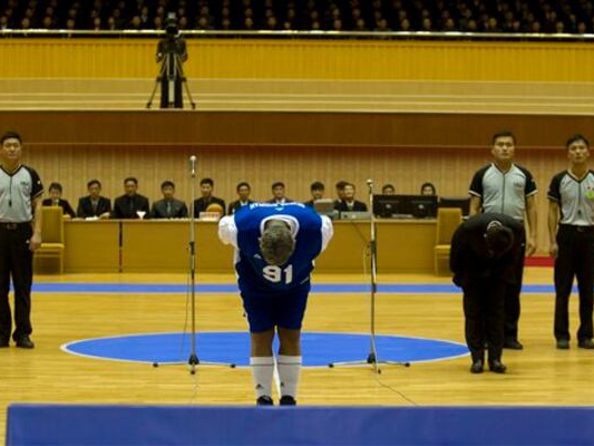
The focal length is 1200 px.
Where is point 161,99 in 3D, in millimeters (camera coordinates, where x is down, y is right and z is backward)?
(-2384, -2632, -23288)

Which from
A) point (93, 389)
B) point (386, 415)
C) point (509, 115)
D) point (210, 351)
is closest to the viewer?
point (386, 415)

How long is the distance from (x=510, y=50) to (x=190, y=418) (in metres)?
21.0

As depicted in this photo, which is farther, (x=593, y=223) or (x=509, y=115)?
(x=509, y=115)

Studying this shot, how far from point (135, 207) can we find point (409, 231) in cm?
474

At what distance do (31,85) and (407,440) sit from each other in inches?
824

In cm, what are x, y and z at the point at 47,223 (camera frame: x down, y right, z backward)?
(1, -411, -1977)

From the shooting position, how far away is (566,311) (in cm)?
1132

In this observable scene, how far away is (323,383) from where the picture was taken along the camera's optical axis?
919 centimetres

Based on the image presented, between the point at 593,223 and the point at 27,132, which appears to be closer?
the point at 593,223

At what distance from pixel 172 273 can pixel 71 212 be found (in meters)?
2.54

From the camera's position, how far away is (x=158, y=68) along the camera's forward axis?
24.3 m

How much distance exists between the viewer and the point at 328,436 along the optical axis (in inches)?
177

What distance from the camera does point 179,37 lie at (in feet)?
71.2

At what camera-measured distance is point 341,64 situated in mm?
24432

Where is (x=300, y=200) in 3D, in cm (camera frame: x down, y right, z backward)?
(-48, 7, -2520)

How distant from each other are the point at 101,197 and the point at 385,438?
17.3 metres

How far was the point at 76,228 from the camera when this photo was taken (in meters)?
20.1

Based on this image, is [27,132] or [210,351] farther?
[27,132]

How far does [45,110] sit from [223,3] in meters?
4.96

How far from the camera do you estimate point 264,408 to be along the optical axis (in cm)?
447

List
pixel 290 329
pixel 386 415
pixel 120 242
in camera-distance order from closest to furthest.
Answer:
pixel 386 415 → pixel 290 329 → pixel 120 242

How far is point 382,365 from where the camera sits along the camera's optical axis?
10164 mm
